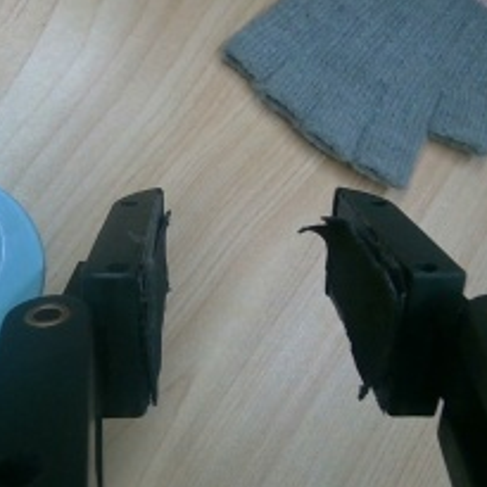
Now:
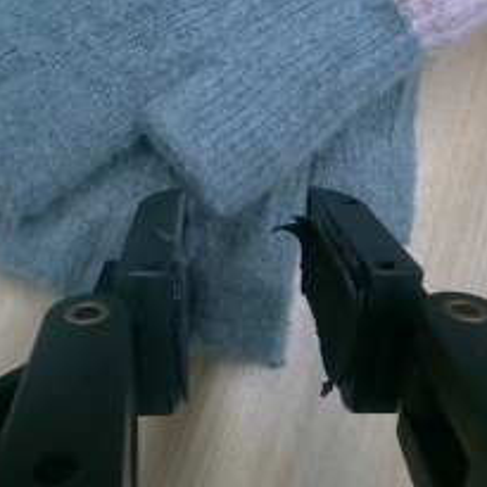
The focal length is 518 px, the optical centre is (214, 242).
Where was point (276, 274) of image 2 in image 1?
[409, 147]
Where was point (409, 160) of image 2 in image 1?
out of view
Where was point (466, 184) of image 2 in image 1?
out of view
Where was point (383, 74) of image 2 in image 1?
out of view
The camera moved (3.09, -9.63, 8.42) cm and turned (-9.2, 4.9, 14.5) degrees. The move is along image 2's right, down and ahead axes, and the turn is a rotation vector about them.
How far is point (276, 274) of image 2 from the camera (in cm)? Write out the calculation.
Match in image 1: (409, 147)
Lens distortion: small
Corrected for the turn = (409, 147) rotated by (9.2, -4.9, -14.5) degrees = (328, 20)
Shift in y = 20 − 274 = -254 px
Pixels from centre = 20 − 242 = -222 px
Depth = (focal length × move down − pixels from centre × move ahead) ÷ shift = (518 × (-9.63) − (-222) × 8.42) ÷ (-254) = (-4988.34 − (-1869.24)) ÷ (-254) = -3119.1 ÷ (-254) = 12.3 cm
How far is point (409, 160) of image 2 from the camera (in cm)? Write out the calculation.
Match in image 1: out of view, so can't triangulate
Depth by eye ≈ 13.9 cm
